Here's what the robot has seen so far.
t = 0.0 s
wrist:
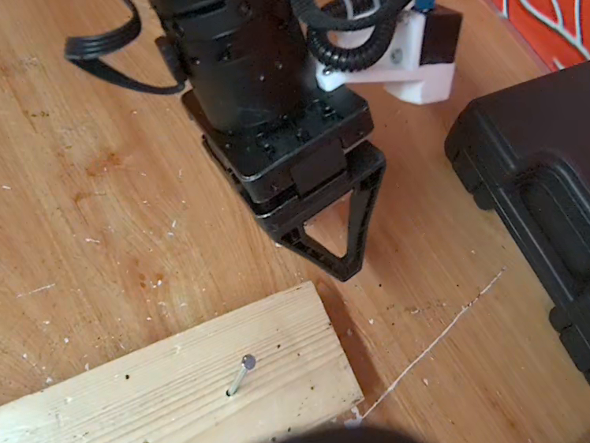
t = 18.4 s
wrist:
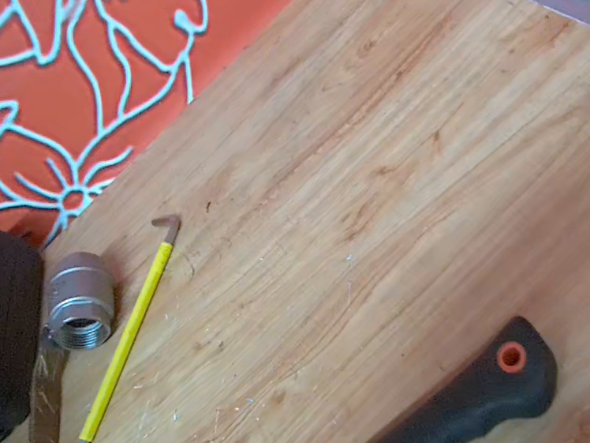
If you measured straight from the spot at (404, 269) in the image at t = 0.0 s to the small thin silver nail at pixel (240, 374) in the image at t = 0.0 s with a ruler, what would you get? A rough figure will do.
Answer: roughly 6 inches
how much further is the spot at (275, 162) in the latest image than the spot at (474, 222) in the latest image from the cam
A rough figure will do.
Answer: roughly 6 inches
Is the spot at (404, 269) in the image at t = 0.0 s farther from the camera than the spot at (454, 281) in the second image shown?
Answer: yes
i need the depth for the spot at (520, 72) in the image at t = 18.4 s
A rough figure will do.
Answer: roughly 12 inches
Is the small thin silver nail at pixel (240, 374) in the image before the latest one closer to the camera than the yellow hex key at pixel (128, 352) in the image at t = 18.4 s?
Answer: yes
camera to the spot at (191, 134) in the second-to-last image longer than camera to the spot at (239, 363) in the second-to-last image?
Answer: yes
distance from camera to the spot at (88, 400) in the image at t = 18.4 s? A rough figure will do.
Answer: roughly 16 inches
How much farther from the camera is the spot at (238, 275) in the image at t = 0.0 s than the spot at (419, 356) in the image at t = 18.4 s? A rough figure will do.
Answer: 5 inches
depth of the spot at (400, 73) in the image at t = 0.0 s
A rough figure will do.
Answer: roughly 10 inches
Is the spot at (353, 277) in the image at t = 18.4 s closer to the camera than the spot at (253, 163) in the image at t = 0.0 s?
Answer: no
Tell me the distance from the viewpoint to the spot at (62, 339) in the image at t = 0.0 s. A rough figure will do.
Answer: roughly 14 inches
